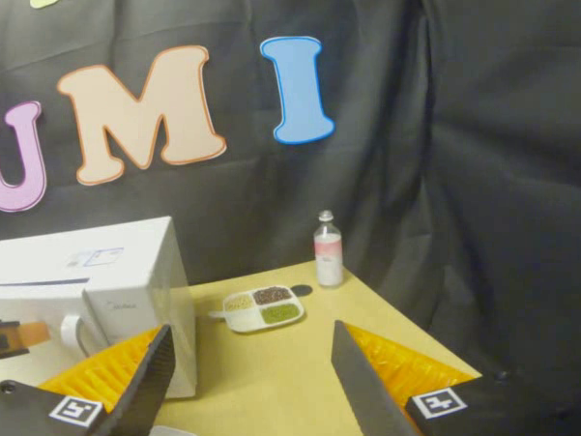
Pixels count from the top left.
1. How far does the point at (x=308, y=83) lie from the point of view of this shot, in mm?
717
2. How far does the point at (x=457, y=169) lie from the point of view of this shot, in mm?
793
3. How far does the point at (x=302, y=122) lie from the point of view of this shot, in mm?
741
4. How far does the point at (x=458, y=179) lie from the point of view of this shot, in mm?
796
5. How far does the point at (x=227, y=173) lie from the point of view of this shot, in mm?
720
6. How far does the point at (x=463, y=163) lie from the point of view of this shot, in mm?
771
